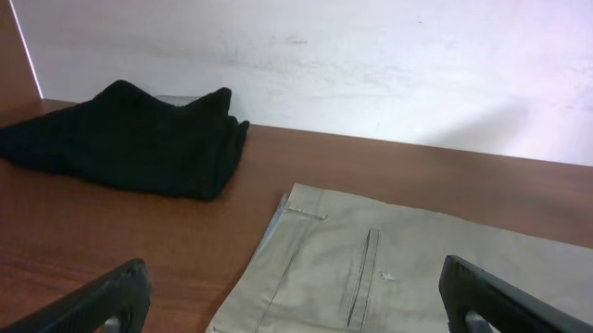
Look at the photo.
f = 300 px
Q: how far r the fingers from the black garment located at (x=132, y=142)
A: 0.442 metres
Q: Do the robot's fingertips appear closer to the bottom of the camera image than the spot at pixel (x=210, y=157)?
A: yes
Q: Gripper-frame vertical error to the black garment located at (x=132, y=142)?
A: 0.094 metres down
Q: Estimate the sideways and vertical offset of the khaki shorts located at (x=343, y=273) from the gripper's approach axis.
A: 0.048 metres right / 0.167 metres down
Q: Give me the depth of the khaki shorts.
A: 0.315 metres
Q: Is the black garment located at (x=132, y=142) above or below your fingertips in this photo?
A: above
